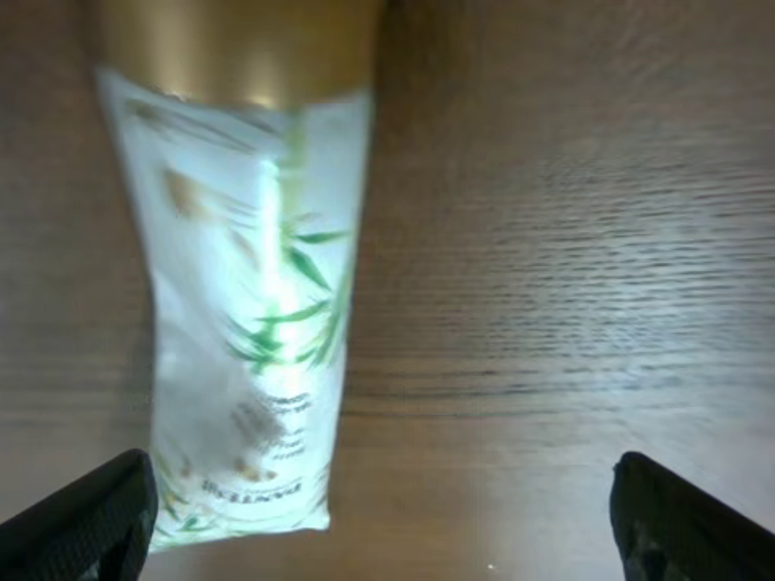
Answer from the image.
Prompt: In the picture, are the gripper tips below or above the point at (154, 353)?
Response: Below.

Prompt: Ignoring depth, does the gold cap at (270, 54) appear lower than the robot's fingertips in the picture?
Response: No.

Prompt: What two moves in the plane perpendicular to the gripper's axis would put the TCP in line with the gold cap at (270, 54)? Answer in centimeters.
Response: 2.5 cm left; 7.0 cm up.

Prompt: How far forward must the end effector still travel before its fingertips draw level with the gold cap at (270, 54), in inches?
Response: 2.3 in.

